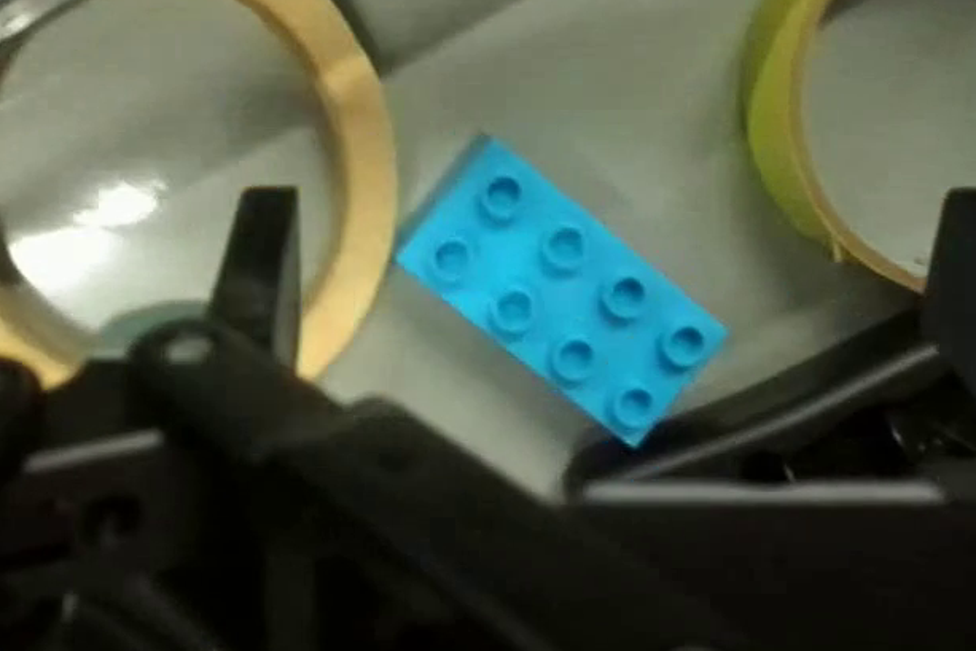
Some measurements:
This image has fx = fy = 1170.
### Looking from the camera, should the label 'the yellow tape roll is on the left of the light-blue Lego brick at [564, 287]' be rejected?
yes

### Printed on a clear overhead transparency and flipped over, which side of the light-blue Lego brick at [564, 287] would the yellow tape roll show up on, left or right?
left

